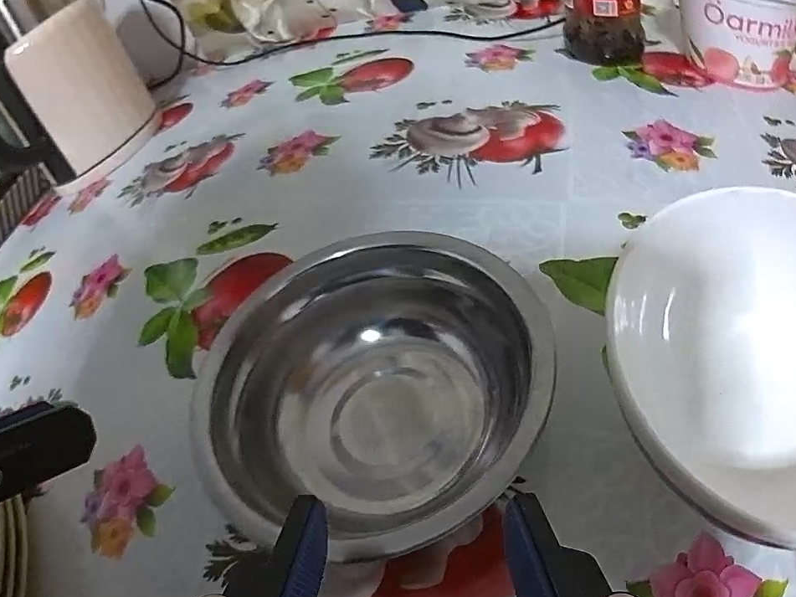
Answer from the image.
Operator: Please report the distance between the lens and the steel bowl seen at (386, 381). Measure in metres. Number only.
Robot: 0.211
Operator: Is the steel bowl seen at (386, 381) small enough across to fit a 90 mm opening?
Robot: no
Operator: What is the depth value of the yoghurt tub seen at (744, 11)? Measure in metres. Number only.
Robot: 0.223
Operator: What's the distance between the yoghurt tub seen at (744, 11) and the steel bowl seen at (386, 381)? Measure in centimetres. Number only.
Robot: 33.7
